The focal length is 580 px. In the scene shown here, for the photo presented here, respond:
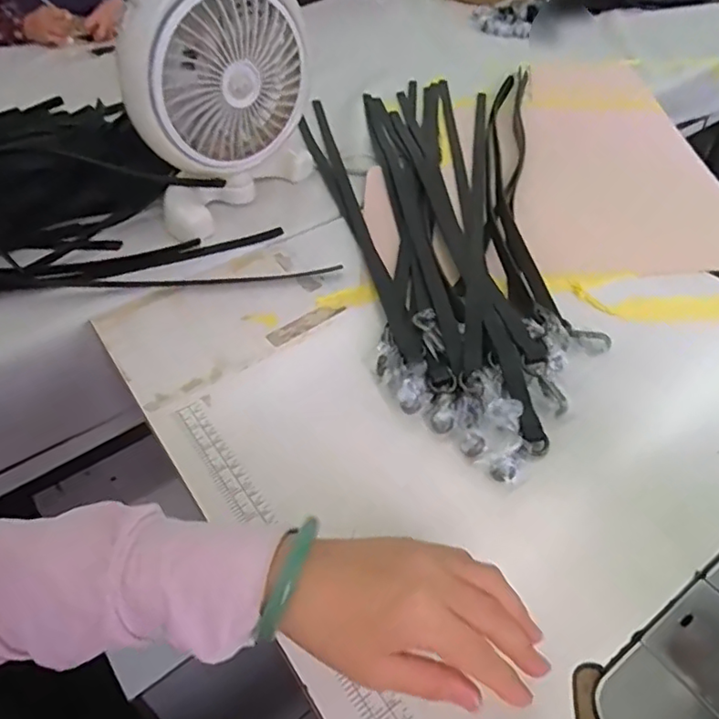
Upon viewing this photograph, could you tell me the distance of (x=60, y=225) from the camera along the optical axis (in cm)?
72.4

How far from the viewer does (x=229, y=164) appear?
70.7 cm

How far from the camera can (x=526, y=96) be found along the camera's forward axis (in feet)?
3.118

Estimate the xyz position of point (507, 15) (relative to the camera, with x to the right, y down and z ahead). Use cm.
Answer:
(32.6, -75.3, 126.1)

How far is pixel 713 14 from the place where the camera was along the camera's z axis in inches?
52.85

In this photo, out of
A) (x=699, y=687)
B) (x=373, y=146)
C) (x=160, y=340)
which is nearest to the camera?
(x=699, y=687)

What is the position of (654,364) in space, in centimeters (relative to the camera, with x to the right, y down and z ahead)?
(25.0, 0.4, 48.6)

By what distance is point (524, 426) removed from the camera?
1.440 feet

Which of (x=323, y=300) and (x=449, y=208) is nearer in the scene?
(x=323, y=300)

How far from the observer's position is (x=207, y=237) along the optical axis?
680 millimetres

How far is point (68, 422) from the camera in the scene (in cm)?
63.8

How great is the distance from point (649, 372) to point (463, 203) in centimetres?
31.3

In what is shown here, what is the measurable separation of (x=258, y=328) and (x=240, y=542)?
277mm

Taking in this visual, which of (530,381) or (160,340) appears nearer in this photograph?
(530,381)

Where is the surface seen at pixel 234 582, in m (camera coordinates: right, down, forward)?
(-0.062, 0.111, 0.296)

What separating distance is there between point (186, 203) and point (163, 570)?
1.617ft

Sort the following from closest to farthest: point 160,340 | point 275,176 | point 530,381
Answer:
point 530,381 < point 160,340 < point 275,176

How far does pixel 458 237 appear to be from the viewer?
0.639 m

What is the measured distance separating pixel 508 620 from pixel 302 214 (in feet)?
1.738

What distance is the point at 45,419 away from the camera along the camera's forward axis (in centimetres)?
61.3

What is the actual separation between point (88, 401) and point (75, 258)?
16.8 centimetres

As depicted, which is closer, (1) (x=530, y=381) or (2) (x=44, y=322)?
(1) (x=530, y=381)

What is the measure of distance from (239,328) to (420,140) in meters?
0.468
